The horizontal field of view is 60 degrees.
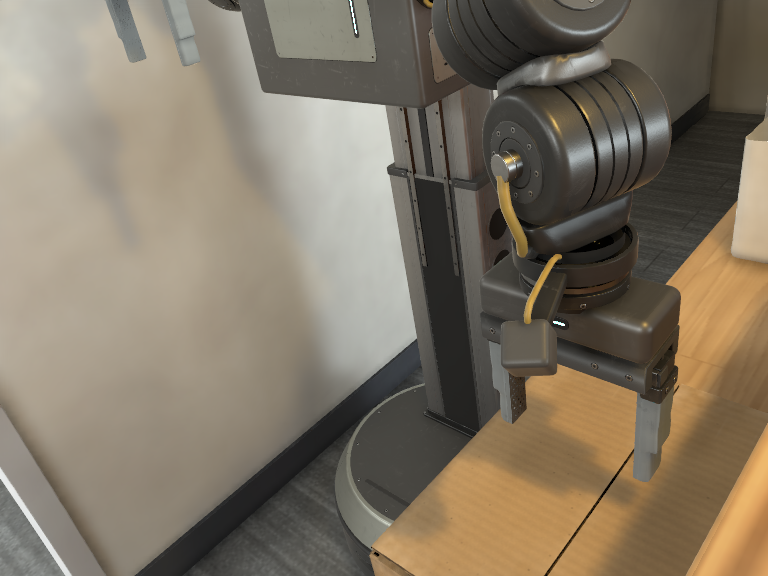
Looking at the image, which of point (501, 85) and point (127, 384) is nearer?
point (501, 85)

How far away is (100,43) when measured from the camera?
3.941ft

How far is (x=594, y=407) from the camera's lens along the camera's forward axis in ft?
1.754

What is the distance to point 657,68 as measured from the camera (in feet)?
9.983

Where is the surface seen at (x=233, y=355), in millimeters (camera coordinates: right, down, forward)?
(-365, 164, 1613)

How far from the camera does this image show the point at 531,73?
1.065ft

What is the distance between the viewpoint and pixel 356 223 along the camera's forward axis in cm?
181.8

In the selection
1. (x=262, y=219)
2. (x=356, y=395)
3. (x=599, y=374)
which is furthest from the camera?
(x=356, y=395)

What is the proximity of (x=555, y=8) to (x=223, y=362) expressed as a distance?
140.9 cm

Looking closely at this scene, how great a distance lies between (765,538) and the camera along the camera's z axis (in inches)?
7.00

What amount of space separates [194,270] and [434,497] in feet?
3.617

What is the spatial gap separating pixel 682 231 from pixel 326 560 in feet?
6.229

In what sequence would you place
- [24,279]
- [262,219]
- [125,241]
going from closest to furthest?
[24,279]
[125,241]
[262,219]

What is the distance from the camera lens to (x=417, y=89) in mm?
887

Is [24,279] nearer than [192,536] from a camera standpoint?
Yes

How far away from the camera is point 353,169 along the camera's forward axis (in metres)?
1.757

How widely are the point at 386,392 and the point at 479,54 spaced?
1810 millimetres

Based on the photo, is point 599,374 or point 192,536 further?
point 192,536

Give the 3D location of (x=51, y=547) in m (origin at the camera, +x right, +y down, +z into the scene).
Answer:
(-0.697, 0.544, 1.394)

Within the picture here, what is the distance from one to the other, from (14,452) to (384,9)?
3.441 ft

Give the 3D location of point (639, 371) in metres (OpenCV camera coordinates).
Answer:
(0.141, 0.046, 0.368)

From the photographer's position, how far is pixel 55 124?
1179 millimetres

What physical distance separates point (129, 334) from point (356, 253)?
674 millimetres
